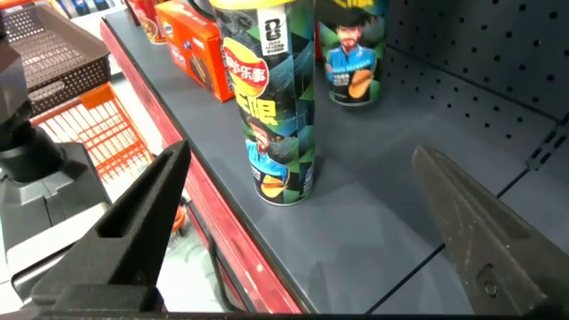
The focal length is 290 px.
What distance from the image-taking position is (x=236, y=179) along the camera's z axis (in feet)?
1.136

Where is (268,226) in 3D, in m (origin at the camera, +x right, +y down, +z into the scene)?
(-0.013, 0.069, 0.305)

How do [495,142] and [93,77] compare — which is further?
[93,77]

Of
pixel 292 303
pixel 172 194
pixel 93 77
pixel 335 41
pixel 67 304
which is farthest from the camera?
pixel 93 77

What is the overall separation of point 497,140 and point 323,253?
26.8 centimetres

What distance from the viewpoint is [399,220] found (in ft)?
0.986

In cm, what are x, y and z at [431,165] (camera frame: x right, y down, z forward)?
(5.4, 0.2, 10.5)

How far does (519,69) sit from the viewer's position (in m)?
0.303

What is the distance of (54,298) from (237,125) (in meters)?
0.356

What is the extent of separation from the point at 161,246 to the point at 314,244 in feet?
0.709

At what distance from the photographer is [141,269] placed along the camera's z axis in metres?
0.079

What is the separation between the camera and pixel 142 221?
3.17 inches

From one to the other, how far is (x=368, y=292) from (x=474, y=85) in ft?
0.907

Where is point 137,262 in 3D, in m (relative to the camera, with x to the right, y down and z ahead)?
(-0.038, 0.027, 0.077)

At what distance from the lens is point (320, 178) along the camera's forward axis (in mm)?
342

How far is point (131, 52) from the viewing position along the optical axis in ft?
1.965

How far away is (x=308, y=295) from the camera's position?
25.5 centimetres

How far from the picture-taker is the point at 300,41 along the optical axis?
7.38 inches

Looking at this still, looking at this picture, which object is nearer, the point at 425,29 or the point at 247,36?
the point at 247,36

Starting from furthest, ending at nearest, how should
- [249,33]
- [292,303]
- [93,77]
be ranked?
[93,77] > [292,303] > [249,33]

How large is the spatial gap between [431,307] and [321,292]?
93mm

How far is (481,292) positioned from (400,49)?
39.4 centimetres
